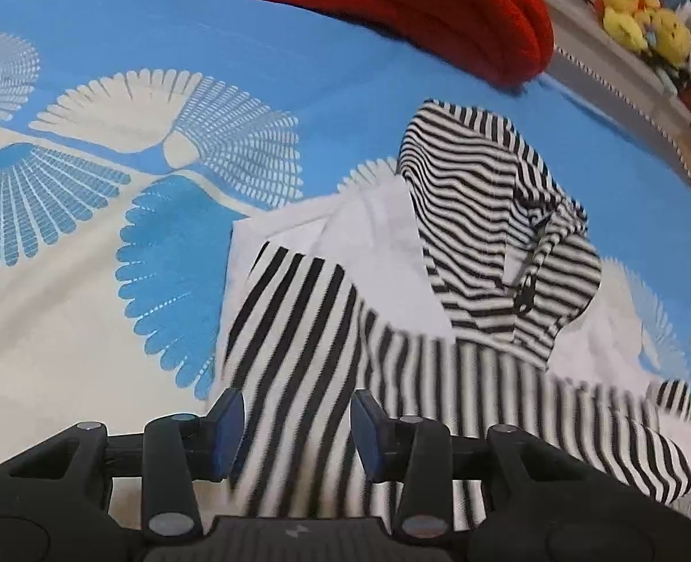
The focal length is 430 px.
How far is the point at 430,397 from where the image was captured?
0.999ft

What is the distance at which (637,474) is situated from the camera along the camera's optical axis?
33.6cm

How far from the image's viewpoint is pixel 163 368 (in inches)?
9.68

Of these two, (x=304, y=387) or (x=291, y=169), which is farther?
(x=291, y=169)

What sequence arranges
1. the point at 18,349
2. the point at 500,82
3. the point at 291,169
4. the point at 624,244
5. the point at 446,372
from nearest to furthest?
the point at 18,349, the point at 446,372, the point at 291,169, the point at 624,244, the point at 500,82

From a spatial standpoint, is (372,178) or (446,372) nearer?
(446,372)

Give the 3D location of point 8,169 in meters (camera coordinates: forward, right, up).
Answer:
(0.267, -0.275, 0.097)

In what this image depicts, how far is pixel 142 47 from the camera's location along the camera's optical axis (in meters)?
0.399

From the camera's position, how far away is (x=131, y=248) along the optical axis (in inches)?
10.88

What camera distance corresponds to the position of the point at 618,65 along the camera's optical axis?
96.3 centimetres

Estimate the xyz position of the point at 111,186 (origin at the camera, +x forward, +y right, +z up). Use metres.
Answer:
(0.295, -0.181, 0.075)

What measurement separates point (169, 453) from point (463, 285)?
32.1 cm

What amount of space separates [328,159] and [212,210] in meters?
0.132

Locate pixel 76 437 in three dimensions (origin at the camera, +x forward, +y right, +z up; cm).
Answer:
(7.8, -5.9, -3.5)

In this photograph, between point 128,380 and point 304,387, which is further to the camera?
point 304,387

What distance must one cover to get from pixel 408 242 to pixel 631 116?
106.3cm

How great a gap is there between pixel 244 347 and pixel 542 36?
638 millimetres

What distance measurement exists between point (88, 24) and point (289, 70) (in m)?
0.270

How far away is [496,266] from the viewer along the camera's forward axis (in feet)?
1.281

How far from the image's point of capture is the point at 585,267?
39.3 centimetres

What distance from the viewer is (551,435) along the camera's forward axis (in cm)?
32.5

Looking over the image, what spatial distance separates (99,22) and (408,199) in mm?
443

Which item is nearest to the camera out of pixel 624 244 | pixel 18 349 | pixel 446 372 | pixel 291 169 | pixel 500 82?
pixel 18 349
